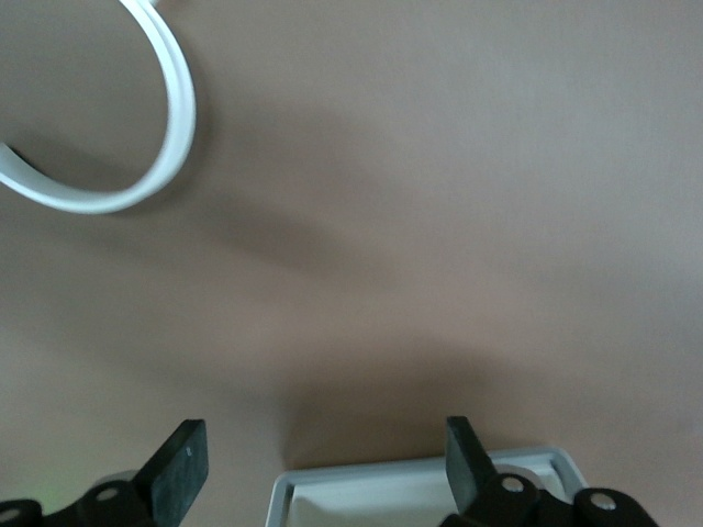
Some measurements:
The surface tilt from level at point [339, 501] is 35 degrees.
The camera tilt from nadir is 22 degrees.
